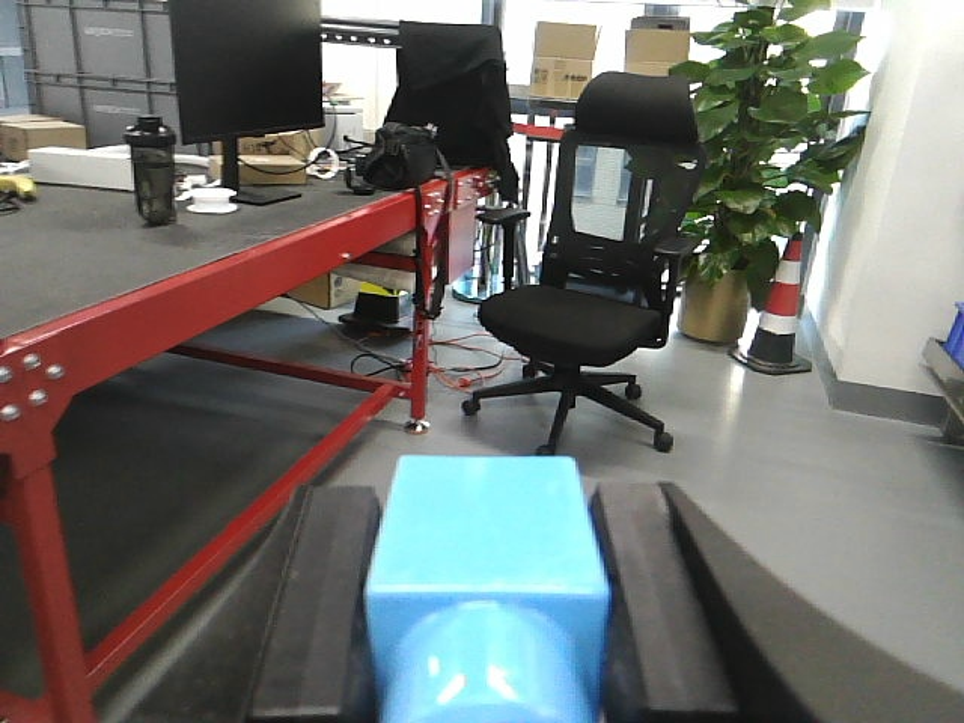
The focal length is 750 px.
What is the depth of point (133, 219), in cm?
149.9
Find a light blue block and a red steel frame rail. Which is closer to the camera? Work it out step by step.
Light blue block: pixel (487, 591), depth ≈ 8.4 cm
Red steel frame rail: pixel (68, 354), depth ≈ 95.9 cm
Comparison: 8.4 < 95.9
Answer: light blue block
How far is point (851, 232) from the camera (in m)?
2.638
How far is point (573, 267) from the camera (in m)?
2.412
